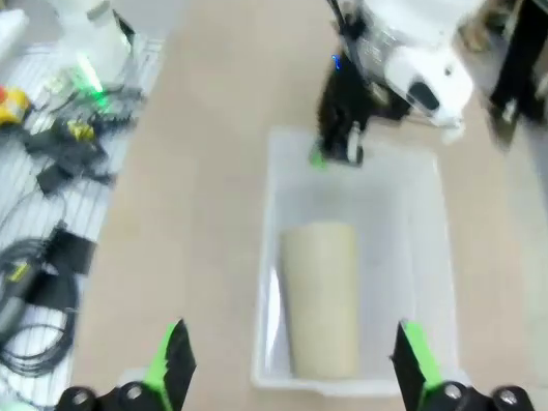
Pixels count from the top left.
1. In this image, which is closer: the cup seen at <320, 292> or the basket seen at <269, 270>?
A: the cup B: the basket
A: the cup
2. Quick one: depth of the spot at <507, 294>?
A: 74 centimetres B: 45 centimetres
B: 45 centimetres
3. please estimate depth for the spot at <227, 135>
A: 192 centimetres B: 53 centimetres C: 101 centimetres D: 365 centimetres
B: 53 centimetres
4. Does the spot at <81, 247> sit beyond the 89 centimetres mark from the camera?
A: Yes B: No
B: No
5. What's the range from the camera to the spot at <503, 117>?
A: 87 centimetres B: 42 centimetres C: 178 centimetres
C: 178 centimetres
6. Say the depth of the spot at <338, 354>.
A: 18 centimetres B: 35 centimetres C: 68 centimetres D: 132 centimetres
B: 35 centimetres
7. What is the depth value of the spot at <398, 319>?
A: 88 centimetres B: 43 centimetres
B: 43 centimetres
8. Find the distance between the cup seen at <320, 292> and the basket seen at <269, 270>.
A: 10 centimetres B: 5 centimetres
A: 10 centimetres
